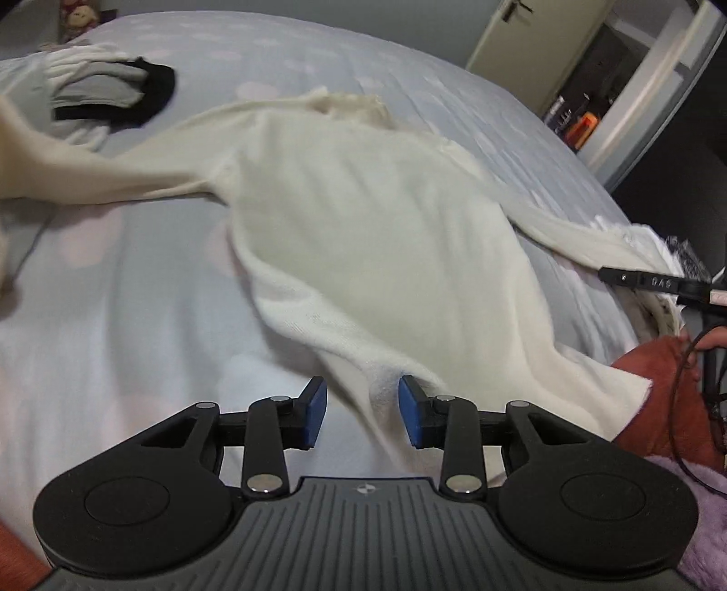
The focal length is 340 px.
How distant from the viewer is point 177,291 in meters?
0.221

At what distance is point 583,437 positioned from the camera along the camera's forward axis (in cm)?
7.1

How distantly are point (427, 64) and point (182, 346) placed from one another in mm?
1191

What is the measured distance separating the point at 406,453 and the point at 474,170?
1.439ft

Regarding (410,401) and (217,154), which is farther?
(217,154)

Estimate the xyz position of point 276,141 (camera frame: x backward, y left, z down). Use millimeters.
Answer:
(-362, 107, -193)

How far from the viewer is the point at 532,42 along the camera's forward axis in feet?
4.975

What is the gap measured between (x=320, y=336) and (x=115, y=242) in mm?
197

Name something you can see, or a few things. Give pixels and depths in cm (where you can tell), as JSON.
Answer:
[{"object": "red sleeve", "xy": [654, 391]}, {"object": "cream long-sleeved turtleneck sweater", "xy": [364, 237], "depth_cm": 31.1}]

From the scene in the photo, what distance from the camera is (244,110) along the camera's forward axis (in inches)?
15.23

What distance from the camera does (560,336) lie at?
0.347 m

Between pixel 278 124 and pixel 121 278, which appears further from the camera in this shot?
pixel 278 124

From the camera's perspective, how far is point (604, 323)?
398 mm

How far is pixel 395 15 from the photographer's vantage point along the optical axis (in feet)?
4.663

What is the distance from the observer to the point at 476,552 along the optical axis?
1.64 inches

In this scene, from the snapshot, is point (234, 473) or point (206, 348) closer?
point (234, 473)

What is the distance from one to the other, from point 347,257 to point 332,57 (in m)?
0.666

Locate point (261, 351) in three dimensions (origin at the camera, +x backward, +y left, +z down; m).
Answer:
(-0.220, 0.070, 0.032)
